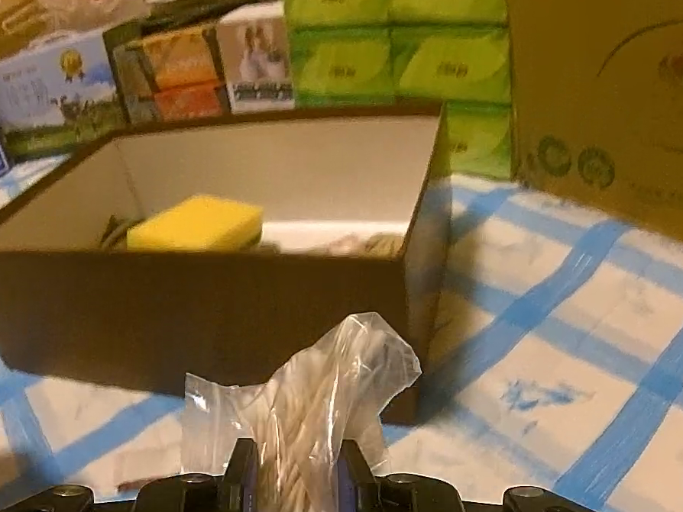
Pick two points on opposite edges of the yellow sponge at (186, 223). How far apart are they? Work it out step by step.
Physical size ≈ 10.7 cm
Endpoints: (140, 223), (263, 224)
Size in the image = √((263 - 140)² + (224 - 223)²) = 123 px
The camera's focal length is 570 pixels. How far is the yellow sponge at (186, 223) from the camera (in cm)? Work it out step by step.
Depth = focal length · physical size / size in the image = 570 · 10.7 / 123 = 49.6 cm
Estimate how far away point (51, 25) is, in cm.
119.1
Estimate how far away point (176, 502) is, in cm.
8.5
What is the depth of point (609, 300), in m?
0.379
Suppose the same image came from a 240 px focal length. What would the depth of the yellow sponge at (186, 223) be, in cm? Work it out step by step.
Depth = focal length · physical size / size in the image = 240 · 10.7 / 123 = 20.9 cm
